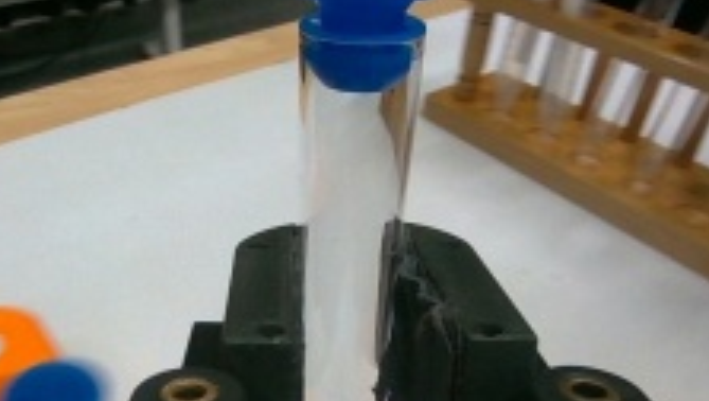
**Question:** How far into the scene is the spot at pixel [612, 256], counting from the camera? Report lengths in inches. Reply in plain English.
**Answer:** Relative to the camera, the spot at pixel [612, 256] sits at a depth of 13.3 inches.

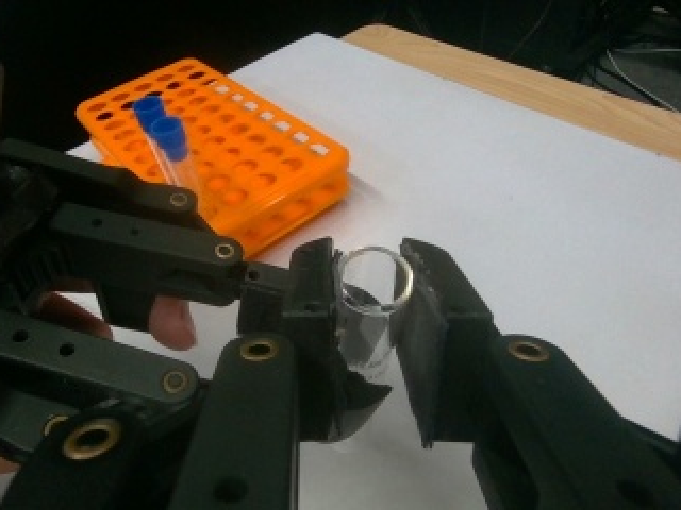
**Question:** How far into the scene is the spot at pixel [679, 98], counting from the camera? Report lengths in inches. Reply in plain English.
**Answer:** Relative to the camera, the spot at pixel [679, 98] sits at a depth of 57.0 inches.

